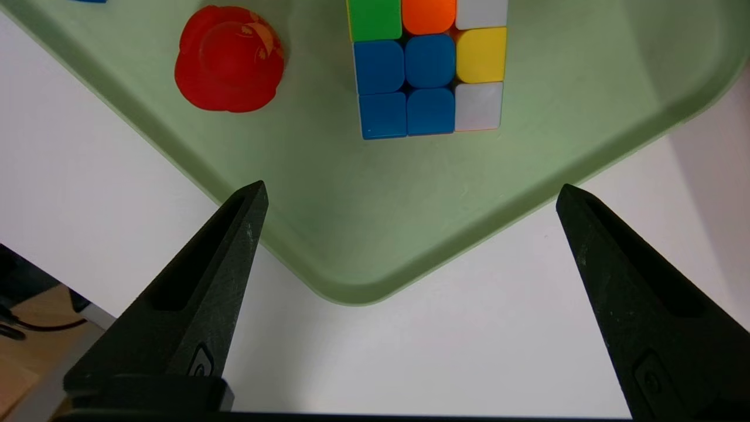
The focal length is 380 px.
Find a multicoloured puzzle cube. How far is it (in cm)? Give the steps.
Pixel: (430, 43)
Endpoints: (355, 69), (504, 69)
Size in pixels = 504 - 355 = 149 px
Actual size: about 5.5 cm
Distance = focal length * actual size / size in pixels = 380 * 5.5 / 149 = 14.0 cm
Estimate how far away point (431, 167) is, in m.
0.22
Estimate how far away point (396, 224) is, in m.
0.24
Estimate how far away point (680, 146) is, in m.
0.22
